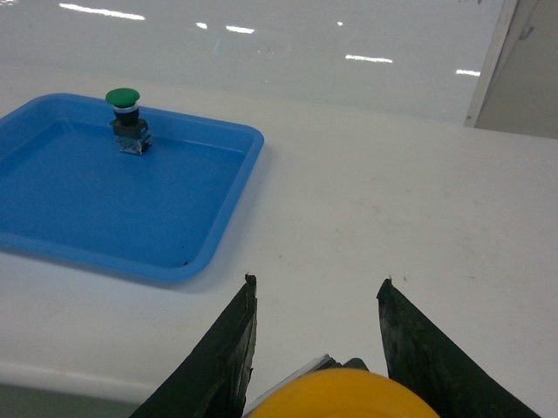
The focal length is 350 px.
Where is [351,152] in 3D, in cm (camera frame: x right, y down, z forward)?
(9.4, -9.6, 50.6)

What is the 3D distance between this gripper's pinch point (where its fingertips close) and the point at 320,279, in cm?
24.3

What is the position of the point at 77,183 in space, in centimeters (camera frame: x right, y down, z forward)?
(-24.2, -4.2, 40.6)

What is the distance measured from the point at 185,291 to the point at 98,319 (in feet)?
0.24

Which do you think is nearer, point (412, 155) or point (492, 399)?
point (492, 399)

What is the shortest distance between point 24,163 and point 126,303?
0.855 feet

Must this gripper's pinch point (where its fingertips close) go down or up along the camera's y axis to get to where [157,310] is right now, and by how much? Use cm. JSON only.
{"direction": "down", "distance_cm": 5.5}

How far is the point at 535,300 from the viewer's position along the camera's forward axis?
345 millimetres

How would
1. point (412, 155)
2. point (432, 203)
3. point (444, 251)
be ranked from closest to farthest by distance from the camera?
point (444, 251), point (432, 203), point (412, 155)

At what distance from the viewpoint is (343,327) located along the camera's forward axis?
30.5 centimetres

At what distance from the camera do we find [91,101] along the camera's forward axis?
48.4 cm

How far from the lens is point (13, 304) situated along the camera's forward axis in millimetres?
294

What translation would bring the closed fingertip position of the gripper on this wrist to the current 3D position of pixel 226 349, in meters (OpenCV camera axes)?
(-0.021, 0.004, -0.030)

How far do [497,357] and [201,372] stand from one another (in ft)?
1.04

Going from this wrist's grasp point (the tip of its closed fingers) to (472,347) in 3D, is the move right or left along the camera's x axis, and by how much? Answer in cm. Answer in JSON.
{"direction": "right", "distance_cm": 15.2}

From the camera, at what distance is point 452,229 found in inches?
16.08

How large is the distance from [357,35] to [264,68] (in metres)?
0.16

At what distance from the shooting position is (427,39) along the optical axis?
56.0 centimetres

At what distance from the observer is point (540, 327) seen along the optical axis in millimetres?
323

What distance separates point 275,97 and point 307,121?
97 mm

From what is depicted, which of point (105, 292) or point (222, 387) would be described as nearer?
point (222, 387)

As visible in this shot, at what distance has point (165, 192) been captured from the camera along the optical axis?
407mm

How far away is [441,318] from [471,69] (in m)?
0.45

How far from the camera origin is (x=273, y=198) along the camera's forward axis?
0.42m

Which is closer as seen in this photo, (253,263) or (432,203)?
(253,263)

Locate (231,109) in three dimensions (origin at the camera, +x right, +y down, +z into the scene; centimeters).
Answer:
(-8.8, -17.8, 56.8)

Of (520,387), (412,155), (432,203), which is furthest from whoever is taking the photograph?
(412,155)
